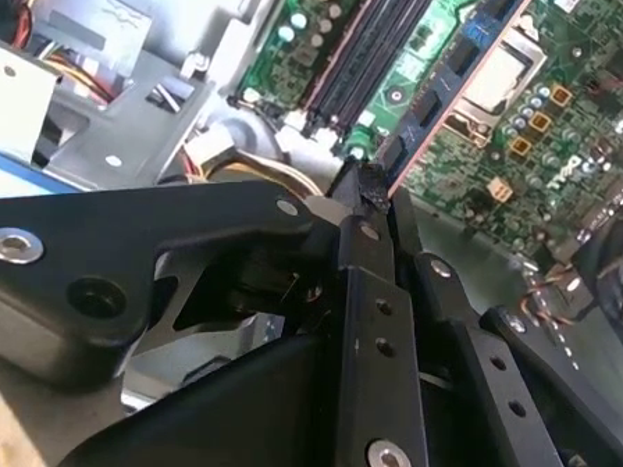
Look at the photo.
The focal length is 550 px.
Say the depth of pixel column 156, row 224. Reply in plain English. Pixel column 156, row 224 sits about 8.8 cm away.
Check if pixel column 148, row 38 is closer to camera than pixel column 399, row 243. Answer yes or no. No.
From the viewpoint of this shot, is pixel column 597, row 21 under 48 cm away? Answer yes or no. Yes.
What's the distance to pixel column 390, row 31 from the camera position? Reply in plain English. Maybe 29.7 cm.
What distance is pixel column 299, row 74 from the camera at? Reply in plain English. About 31.8 cm from the camera.
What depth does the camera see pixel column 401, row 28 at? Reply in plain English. The camera is 29.6 cm from pixel column 401, row 28.
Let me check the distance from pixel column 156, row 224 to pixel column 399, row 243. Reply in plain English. I get 6.3 cm.
